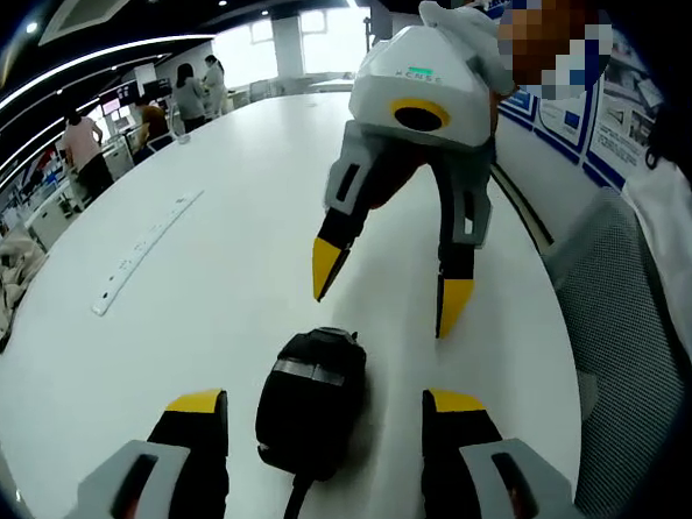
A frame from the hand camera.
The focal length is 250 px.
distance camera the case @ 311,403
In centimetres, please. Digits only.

8.9

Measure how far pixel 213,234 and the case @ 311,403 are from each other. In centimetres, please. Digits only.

28.8

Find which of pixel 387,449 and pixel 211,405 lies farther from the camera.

pixel 387,449

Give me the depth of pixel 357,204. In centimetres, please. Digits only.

16.0

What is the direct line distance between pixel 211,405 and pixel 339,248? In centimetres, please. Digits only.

12.4

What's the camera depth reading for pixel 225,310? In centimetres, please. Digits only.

21.8

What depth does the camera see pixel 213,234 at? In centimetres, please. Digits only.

30.4

